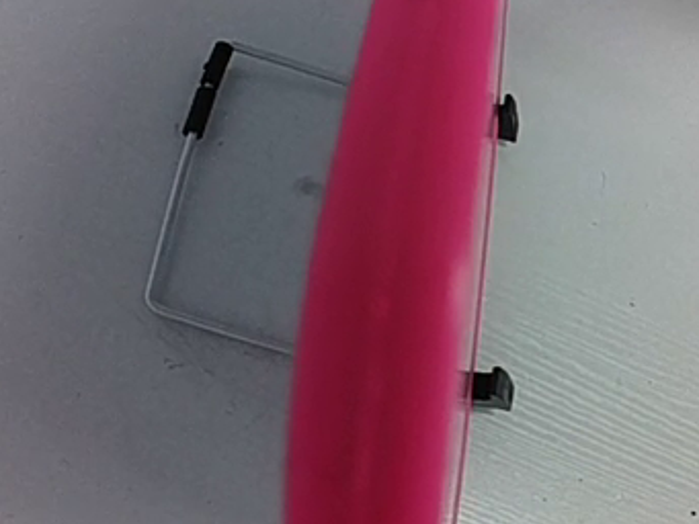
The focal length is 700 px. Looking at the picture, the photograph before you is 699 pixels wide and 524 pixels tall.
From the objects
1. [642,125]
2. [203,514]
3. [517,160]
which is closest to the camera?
[203,514]

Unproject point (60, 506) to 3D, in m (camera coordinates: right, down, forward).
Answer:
(-0.120, 0.101, 0.261)

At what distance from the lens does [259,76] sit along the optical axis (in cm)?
36.6

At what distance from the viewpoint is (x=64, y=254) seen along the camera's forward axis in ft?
0.995

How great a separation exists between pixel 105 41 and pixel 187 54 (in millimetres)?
47

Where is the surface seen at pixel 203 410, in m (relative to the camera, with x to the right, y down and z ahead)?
(-0.063, 0.064, 0.292)

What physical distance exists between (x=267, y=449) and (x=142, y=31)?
0.231 m

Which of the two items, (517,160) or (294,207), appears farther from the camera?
(517,160)

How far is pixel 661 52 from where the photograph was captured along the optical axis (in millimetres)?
468

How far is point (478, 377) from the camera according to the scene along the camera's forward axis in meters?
0.316

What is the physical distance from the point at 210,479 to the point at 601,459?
18.9 centimetres

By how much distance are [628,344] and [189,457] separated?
0.233 metres

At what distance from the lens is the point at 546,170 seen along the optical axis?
1.277ft

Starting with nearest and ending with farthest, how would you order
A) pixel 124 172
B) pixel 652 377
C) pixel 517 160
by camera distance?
pixel 124 172
pixel 652 377
pixel 517 160

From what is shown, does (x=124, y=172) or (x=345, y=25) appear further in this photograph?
(x=345, y=25)

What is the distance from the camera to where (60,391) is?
0.280 m

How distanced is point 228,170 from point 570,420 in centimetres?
21.0

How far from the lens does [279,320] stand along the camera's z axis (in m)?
0.316

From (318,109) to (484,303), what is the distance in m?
0.134

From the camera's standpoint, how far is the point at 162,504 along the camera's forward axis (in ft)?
0.893

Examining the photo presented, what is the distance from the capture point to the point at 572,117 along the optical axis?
0.413 meters

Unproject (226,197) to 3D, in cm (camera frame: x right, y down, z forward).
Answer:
(-6.0, -3.1, 33.4)
